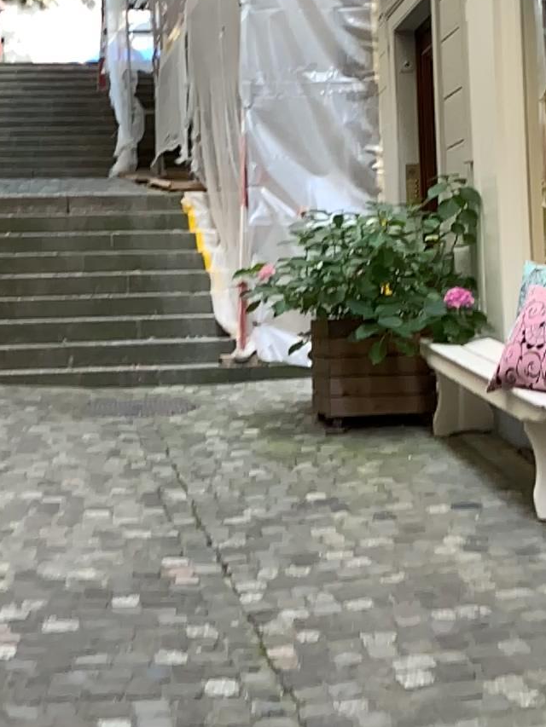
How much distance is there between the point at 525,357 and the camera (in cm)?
480

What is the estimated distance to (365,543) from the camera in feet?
15.3

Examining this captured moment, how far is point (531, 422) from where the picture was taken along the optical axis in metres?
4.84

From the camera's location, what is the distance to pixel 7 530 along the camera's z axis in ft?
16.1

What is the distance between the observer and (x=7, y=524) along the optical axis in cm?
500

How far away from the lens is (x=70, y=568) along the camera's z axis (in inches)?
176

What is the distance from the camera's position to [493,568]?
14.1 ft
